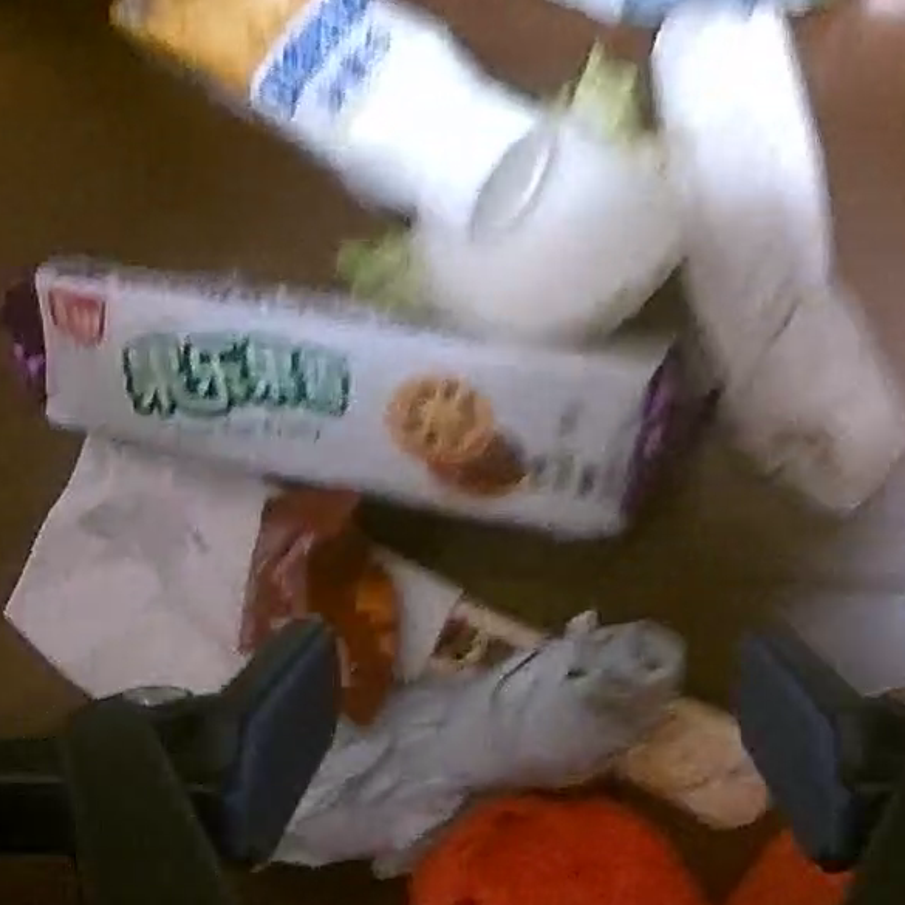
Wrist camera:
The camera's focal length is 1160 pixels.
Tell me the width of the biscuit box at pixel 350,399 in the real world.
Roughly 4.6cm.
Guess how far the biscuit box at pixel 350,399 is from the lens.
Around 28.1cm.
